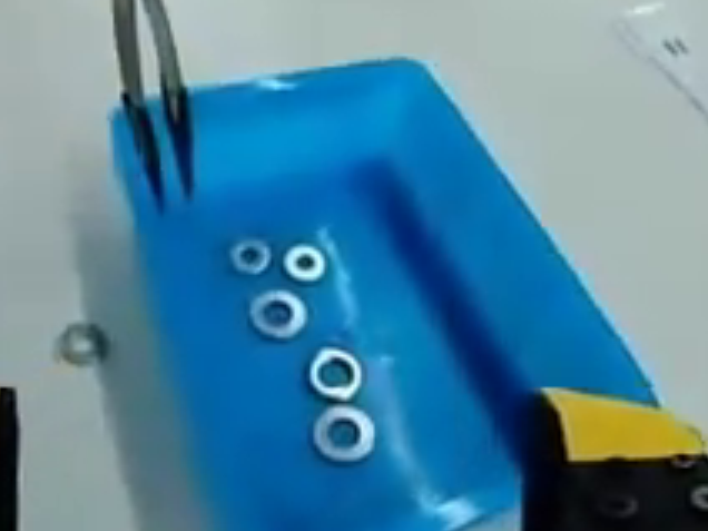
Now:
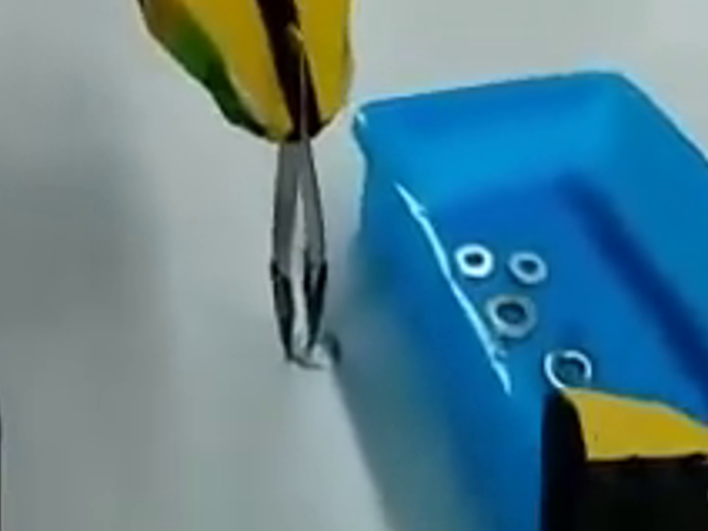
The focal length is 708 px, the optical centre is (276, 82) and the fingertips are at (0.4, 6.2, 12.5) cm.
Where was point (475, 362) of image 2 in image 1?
[231, 364]
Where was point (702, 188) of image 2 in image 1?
[486, 183]
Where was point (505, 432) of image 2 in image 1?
[250, 437]
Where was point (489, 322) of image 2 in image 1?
[252, 322]
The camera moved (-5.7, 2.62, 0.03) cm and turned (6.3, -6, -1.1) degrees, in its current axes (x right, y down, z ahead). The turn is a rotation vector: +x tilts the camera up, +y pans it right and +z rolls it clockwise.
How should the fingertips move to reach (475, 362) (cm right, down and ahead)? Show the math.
In image 1: (231, 364)
Lens distortion: too large to triangulate
Estimated depth ≈ 17.2 cm
Right of the camera ≈ 5.3 cm
Down from the camera ≈ 7.4 cm
Offset = (right, down, depth) - fingertips = (5.3, 7.4, 17.2) - (0.4, 6.2, 12.5) = (4.9, 1.2, 4.7) cm
Would closing now pinch that exact spot? no
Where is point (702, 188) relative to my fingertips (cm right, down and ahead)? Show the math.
In image 1: (486, 183)
Lens distortion: too large to triangulate
Estimated depth ≈ 22.1 cm
Right of the camera ≈ 15.5 cm
Down from the camera ≈ 3.8 cm
Offset = (right, down, depth) - fingertips = (15.5, 3.8, 22.1) - (0.4, 6.2, 12.5) = (15.1, -2.4, 9.6) cm
Would closing now pinch that exact spot? no
